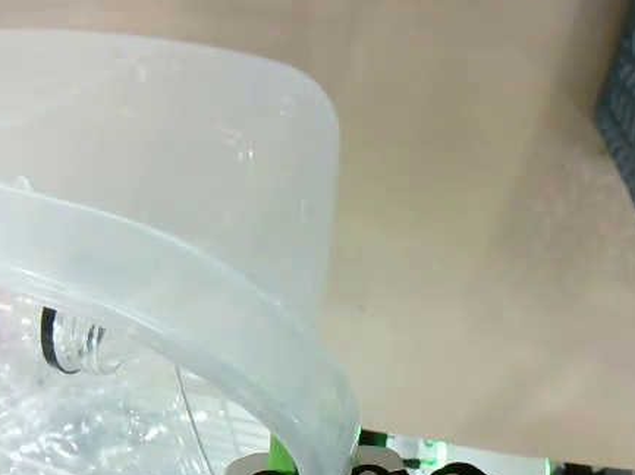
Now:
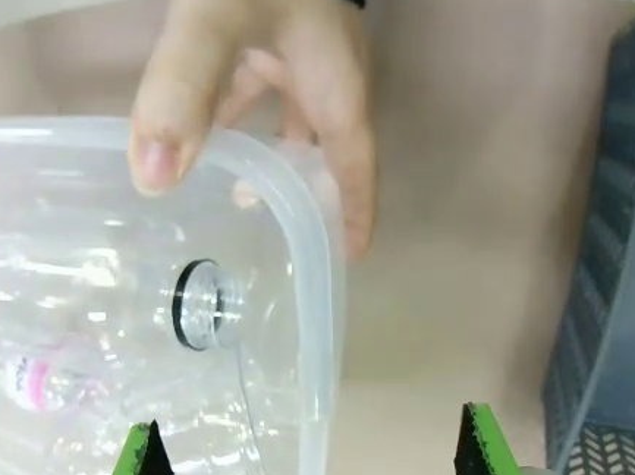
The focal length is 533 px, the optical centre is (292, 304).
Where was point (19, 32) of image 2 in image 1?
out of view
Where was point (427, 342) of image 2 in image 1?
[450, 11]
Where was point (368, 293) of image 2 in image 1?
out of view
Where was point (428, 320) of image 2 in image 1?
out of view
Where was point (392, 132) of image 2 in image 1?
out of view
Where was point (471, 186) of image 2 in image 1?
out of view
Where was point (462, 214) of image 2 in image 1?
out of view
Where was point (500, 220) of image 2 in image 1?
out of view
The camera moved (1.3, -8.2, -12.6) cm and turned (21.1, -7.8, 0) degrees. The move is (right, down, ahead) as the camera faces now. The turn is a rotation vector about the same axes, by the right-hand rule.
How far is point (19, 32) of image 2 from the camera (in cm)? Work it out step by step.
In image 1: out of view, so can't triangulate
Depth by eye ≈ 38.3 cm
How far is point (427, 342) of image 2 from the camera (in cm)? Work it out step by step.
In image 1: (450, 11)
Lens distortion: too large to triangulate
Depth by eye ≈ 37.5 cm
